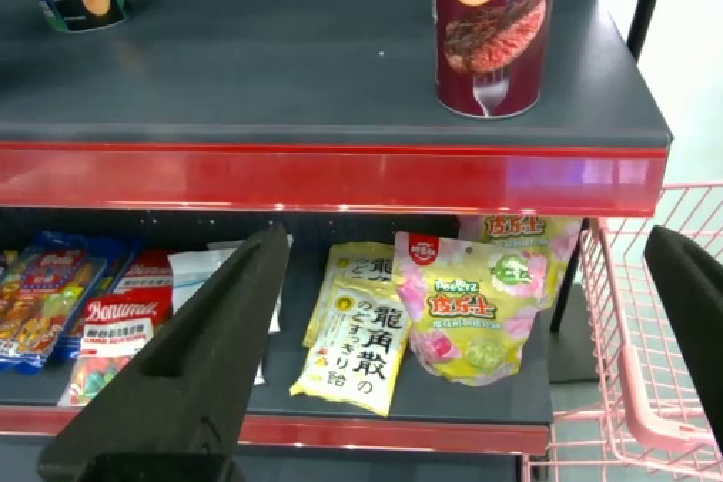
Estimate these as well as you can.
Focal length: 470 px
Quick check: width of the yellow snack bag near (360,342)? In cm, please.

Close to 11.7 centimeters.

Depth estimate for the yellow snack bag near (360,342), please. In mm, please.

Around 632 millimeters.

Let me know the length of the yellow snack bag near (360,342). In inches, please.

7.2 inches, roughly.

